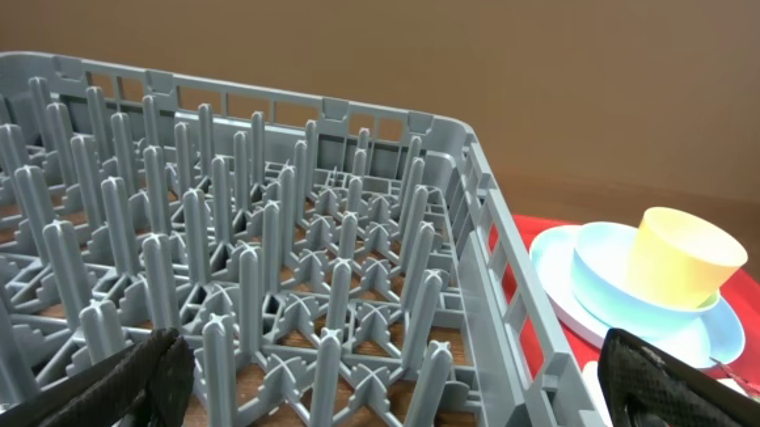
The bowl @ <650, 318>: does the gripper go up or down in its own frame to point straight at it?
It's down.
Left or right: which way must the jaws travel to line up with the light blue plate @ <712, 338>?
From what I can see, right.
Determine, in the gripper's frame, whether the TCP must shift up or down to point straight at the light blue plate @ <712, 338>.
Move down.
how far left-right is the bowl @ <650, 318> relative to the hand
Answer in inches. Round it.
That's 8 inches to the right.
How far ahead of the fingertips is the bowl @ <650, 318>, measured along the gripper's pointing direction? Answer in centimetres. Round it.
Estimated 18 centimetres.
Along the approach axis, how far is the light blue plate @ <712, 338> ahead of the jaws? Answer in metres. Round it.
Estimated 0.20 metres.
